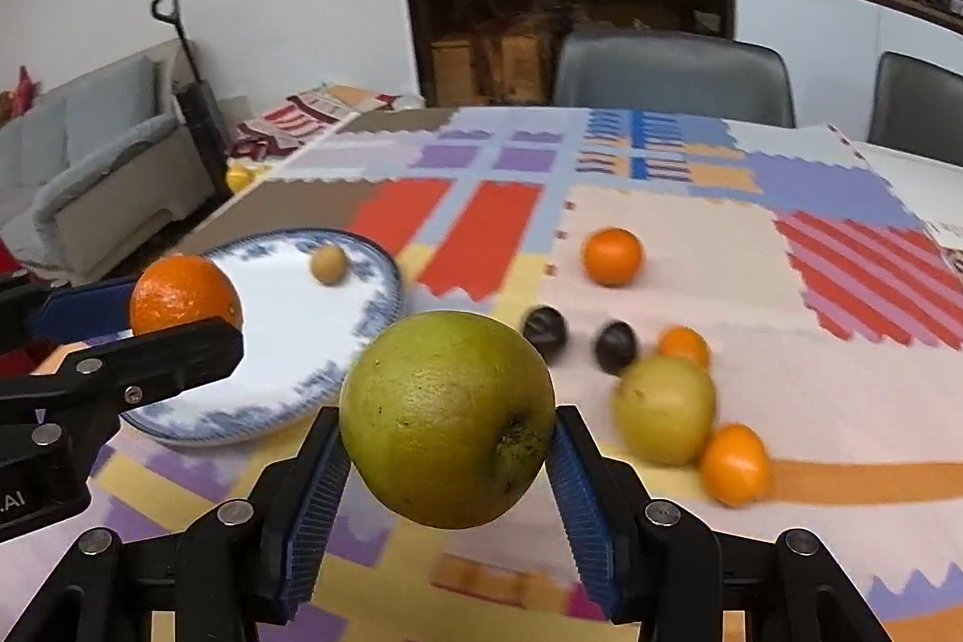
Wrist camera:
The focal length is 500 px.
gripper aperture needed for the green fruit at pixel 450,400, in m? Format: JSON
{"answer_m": 0.046}
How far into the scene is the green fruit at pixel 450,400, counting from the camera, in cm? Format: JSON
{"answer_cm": 9.1}
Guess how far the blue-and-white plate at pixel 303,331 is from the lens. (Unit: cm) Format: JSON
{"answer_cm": 30.7}
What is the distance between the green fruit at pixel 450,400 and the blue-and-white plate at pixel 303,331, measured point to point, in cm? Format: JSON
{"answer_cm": 23.5}
